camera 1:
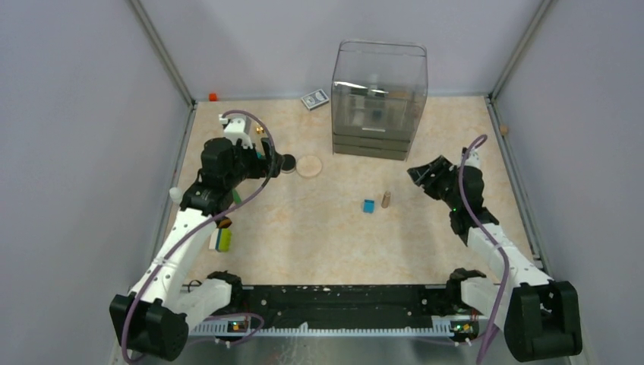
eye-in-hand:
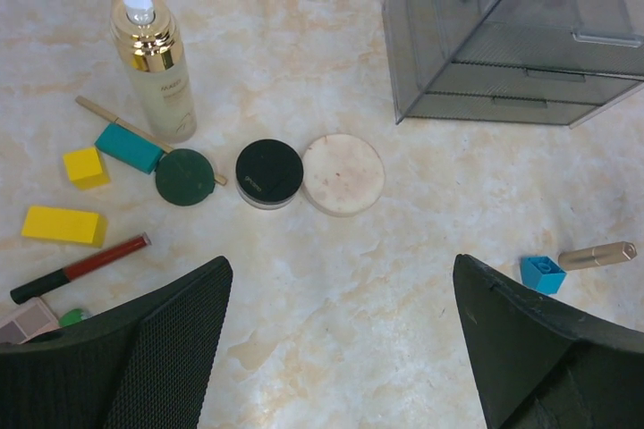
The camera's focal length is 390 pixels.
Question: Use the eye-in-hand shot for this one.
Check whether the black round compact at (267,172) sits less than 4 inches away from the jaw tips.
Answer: No.

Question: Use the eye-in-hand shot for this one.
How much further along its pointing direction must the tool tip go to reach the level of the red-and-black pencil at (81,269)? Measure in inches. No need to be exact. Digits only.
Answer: 3

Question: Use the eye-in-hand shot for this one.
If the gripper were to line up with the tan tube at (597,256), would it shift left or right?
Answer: right

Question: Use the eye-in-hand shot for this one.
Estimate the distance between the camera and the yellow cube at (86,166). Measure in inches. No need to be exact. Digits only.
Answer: 13

